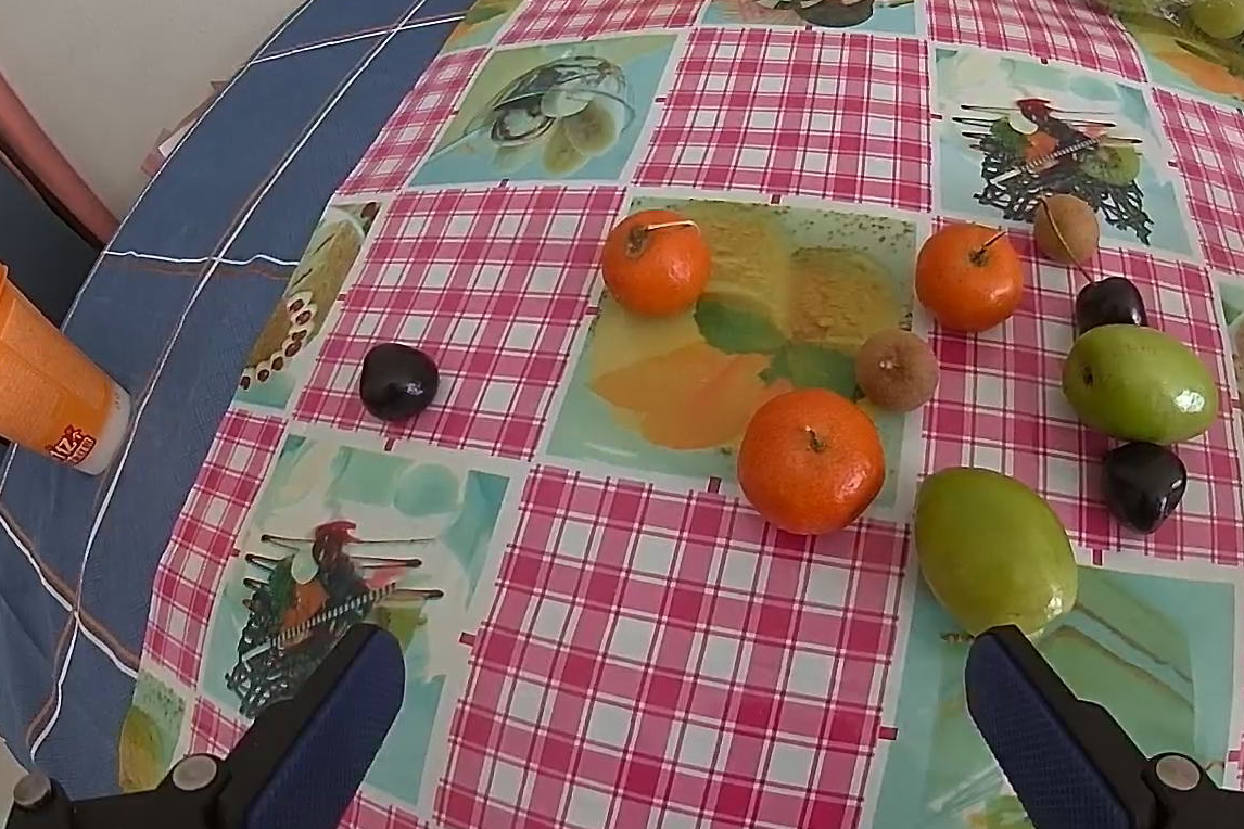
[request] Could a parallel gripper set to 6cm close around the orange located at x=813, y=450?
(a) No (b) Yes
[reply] (b)
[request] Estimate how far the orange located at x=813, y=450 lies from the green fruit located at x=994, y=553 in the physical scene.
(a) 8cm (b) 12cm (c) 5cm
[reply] (c)
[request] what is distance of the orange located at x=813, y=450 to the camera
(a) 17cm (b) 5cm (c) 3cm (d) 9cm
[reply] (a)
